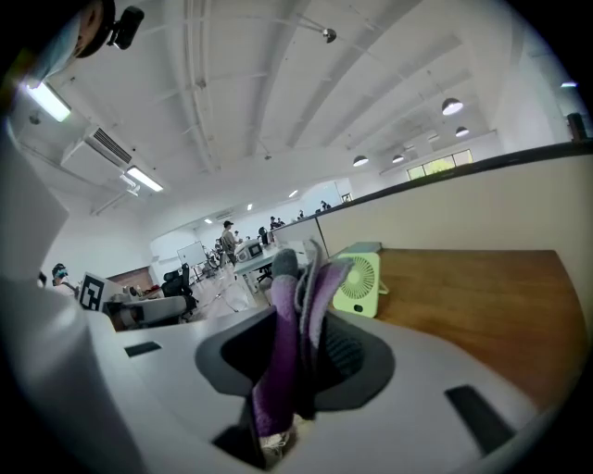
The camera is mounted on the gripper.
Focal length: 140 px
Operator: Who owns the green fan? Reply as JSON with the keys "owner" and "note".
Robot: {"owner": null, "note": "The photo can't show who owns the fan."}
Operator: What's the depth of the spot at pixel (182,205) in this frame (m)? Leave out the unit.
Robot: 3.57
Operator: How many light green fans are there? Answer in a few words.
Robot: Just one.
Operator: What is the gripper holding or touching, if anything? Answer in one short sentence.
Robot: The gripper is holding a purple and grey piece of fabric.
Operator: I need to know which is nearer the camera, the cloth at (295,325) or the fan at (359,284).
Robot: cloth
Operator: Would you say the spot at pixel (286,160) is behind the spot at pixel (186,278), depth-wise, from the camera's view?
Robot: yes
